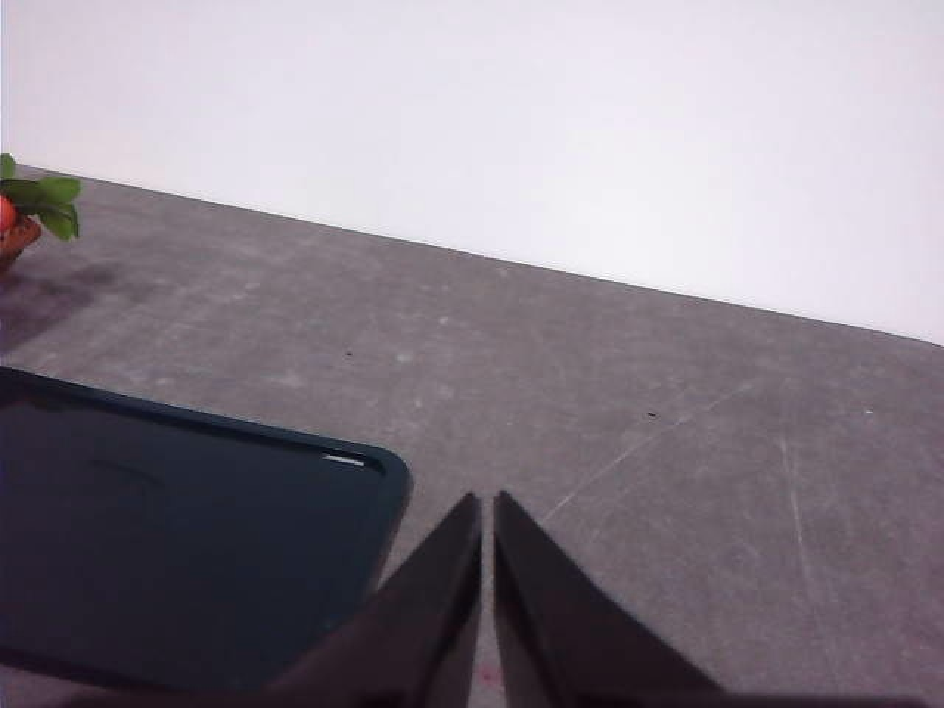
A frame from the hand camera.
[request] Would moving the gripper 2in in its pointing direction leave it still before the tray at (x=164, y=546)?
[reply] yes
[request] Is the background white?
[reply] Yes, it is white.
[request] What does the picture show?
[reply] A gripper's dark fingers reach over a mottled grey surface with a dark tray at the left, part of a leafy object at the left edge and a plain white background.
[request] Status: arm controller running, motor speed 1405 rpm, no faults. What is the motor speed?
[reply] 1405 rpm
